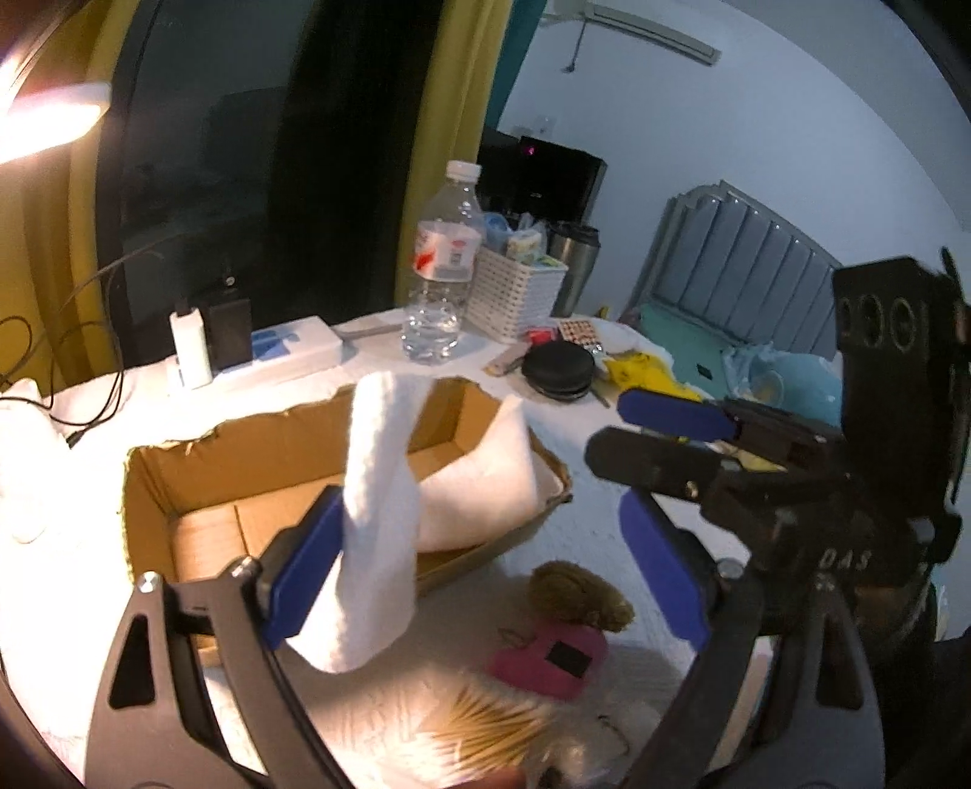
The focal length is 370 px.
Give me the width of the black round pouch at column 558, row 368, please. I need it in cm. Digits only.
8.3
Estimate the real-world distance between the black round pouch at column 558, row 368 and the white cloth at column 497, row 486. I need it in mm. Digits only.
218
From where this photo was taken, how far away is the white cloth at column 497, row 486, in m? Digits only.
0.222
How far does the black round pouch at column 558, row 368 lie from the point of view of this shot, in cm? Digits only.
40.9
